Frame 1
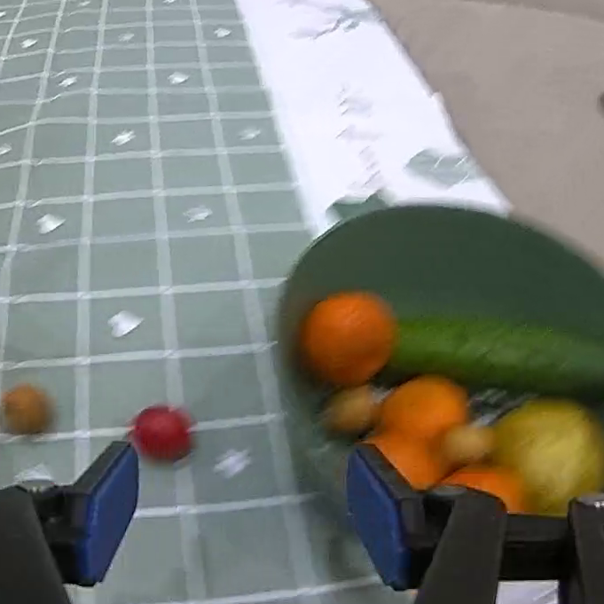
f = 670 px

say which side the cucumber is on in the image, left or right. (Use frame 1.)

Right.

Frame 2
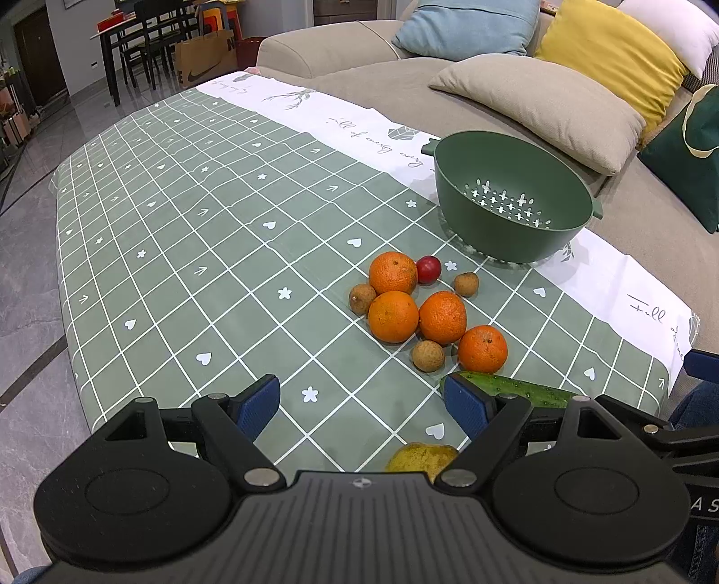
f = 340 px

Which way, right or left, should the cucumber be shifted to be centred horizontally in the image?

Left.

